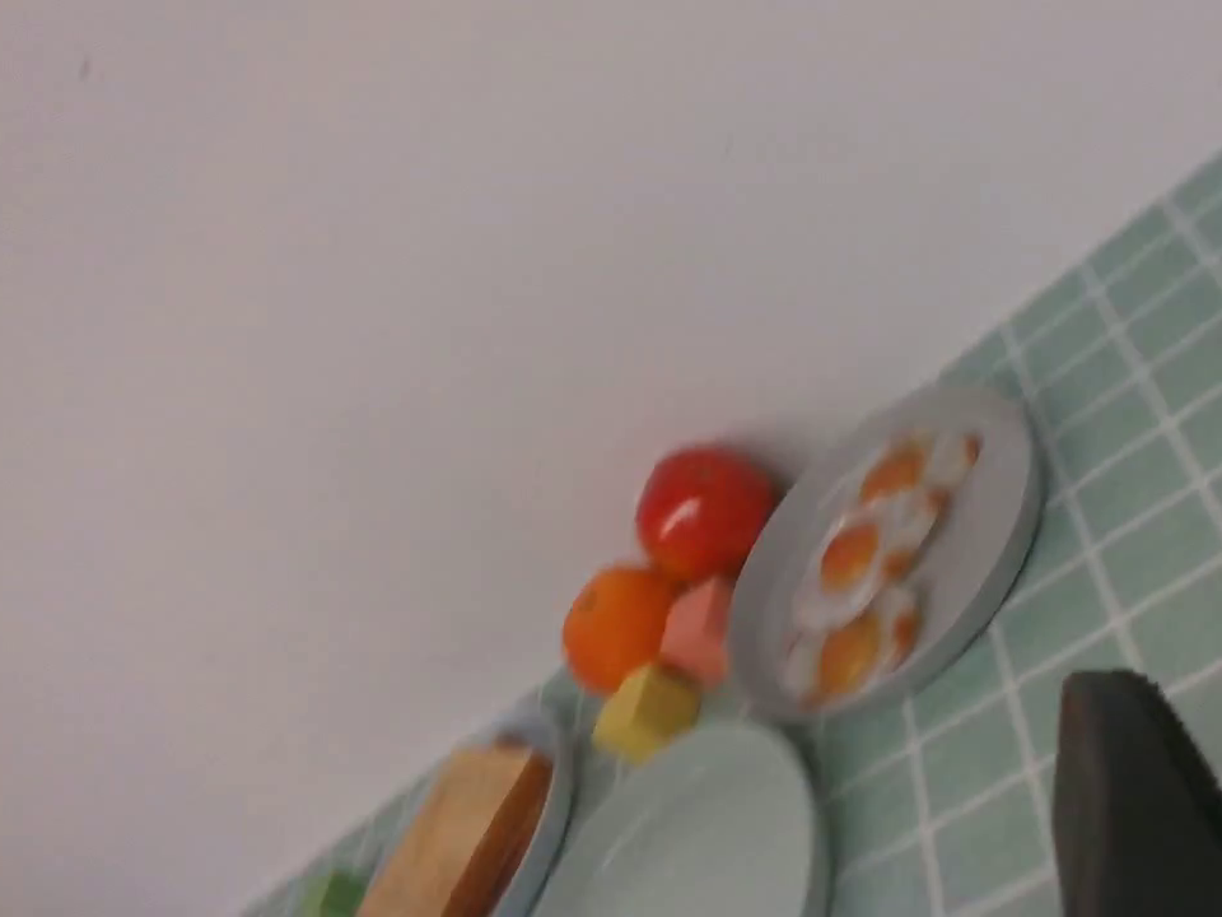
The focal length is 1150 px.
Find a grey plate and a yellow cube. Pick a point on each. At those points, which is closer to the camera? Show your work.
Grey plate: at (975, 552), depth ≈ 50.1 cm
Yellow cube: at (653, 704), depth ≈ 59.0 cm
Compare the depths: 50.1 < 59.0
Closer: grey plate
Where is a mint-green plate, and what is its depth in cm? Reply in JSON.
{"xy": [699, 842], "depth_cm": 52.8}
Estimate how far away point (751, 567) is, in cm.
60.9
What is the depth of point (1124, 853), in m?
0.085
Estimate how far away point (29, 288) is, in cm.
58.7
